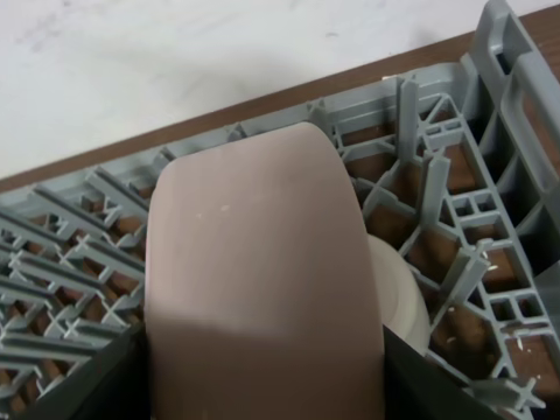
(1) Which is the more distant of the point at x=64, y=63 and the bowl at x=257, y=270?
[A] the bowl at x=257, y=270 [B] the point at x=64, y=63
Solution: [B] the point at x=64, y=63
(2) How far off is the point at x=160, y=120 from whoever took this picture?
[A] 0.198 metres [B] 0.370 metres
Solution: [B] 0.370 metres
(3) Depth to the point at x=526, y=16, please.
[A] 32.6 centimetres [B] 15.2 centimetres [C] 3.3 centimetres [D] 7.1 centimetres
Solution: [A] 32.6 centimetres
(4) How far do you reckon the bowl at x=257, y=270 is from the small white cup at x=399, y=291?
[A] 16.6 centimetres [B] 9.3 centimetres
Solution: [B] 9.3 centimetres
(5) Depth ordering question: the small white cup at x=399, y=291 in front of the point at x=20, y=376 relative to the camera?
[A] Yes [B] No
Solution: [A] Yes
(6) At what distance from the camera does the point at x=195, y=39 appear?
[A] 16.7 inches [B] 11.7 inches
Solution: [B] 11.7 inches
